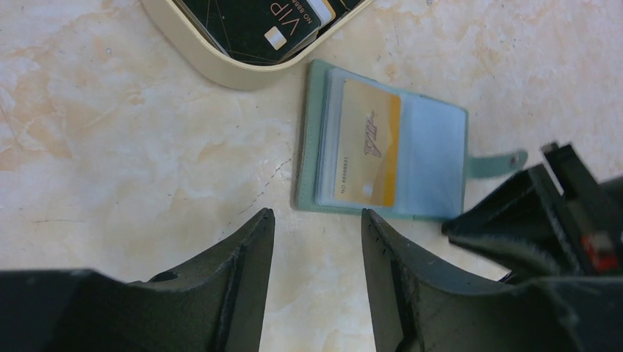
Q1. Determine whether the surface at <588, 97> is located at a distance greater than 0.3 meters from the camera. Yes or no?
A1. yes

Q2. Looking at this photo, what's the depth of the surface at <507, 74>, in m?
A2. 0.33 meters

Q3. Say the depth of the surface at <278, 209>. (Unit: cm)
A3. 21 centimeters

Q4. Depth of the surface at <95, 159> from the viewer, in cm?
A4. 16 centimeters

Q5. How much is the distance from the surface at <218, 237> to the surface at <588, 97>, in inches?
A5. 19 inches

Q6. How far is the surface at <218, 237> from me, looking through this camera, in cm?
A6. 19 centimeters

